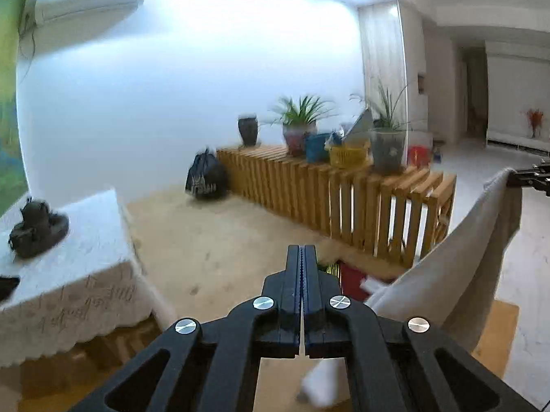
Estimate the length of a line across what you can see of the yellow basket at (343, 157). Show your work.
Real span ≈ 14.2 cm
Opposite edges: (330, 157), (367, 156)
Span in the image = √((367 - 330)² + (157 - 156)²) = 37 px
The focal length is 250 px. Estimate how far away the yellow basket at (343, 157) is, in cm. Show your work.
Distance = focal length · real span / span in the image = 250 · 14.2 / 37 = 95.9 cm
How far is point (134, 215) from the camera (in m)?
1.24
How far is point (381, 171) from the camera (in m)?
0.84
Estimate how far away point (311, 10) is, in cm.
204.0
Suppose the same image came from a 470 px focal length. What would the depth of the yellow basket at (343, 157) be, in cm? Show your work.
Distance = focal length · real span / span in the image = 470 · 14.2 / 37 = 180.4 cm
